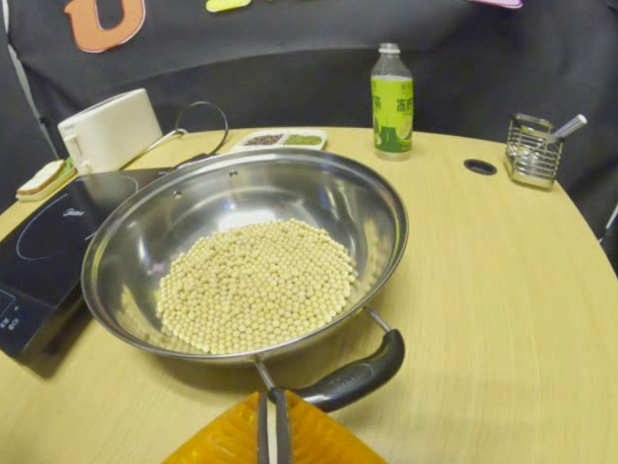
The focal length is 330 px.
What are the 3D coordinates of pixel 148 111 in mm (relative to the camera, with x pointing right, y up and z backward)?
(-355, 332, -642)

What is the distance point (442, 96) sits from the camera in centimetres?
64.3

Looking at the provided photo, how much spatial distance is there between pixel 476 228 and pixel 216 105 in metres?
0.677

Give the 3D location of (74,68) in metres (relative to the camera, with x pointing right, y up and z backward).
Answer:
(-0.653, 0.590, -0.659)

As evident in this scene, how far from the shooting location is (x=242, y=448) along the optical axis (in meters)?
0.085

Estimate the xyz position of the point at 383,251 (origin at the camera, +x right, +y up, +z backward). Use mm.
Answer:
(58, -16, -248)

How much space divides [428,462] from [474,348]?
4.17 inches

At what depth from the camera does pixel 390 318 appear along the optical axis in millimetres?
251

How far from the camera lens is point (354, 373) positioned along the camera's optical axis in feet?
0.490

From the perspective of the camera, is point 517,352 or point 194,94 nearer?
point 517,352

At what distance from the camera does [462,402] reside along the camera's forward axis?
0.180m

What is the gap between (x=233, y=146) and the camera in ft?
1.845

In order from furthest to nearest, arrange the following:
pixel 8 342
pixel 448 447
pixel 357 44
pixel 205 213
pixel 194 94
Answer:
pixel 194 94, pixel 357 44, pixel 205 213, pixel 8 342, pixel 448 447

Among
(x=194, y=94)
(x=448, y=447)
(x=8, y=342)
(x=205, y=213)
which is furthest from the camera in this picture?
(x=194, y=94)

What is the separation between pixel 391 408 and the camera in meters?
0.184

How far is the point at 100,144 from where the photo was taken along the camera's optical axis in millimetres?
514

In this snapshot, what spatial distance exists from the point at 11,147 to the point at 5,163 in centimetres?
6.3

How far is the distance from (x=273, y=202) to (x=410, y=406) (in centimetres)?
25.6

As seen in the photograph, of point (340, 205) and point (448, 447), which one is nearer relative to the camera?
point (448, 447)

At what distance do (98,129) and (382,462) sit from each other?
66.8 centimetres

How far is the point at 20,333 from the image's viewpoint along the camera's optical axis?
0.604 feet

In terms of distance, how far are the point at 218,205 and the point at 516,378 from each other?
33.8 cm

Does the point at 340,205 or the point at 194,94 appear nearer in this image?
the point at 340,205
